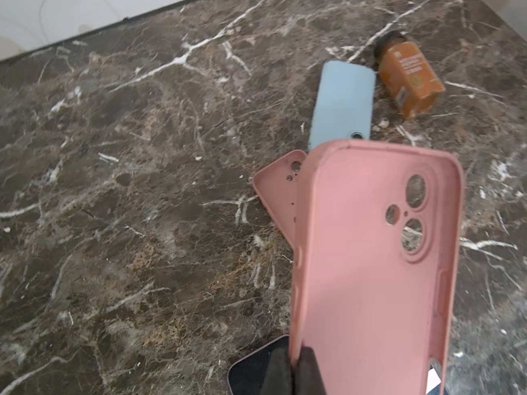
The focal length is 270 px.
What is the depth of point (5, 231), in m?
0.286
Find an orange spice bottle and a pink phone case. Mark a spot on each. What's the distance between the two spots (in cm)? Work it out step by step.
Orange spice bottle: at (409, 77), depth ≈ 34.0 cm
Pink phone case: at (371, 292), depth ≈ 10.7 cm
Gap across the image ≈ 21.8 cm
Depth gap = 34.0 - 10.7 = 23.3 cm
Straight-line distance = sqrt(gap across the image^2 + depth gap^2) = sqrt(21.8^2 + 23.3^2) = 31.9 cm
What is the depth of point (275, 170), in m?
0.326
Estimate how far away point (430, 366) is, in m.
0.130
